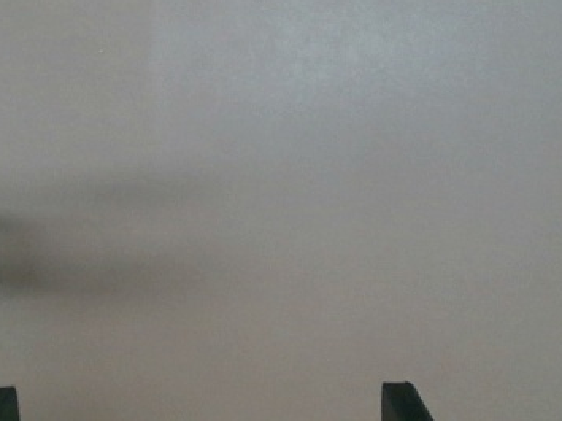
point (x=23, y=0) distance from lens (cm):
57.0
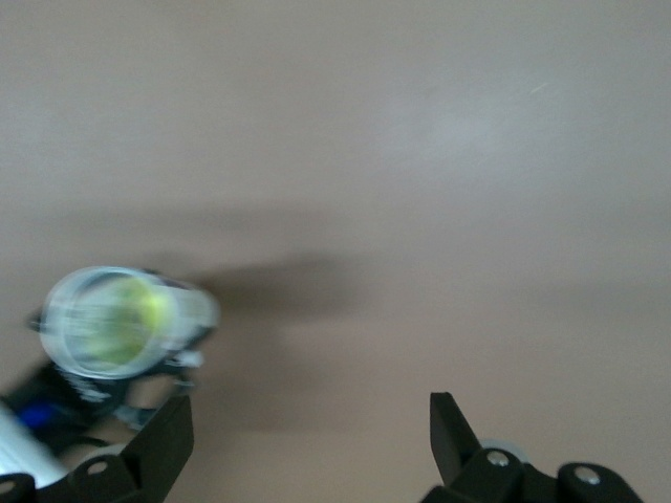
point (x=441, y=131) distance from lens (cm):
43.7
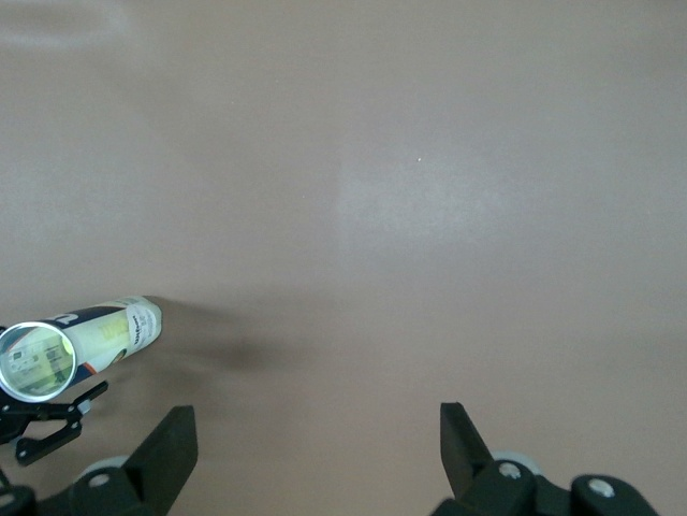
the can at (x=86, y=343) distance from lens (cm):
39.9
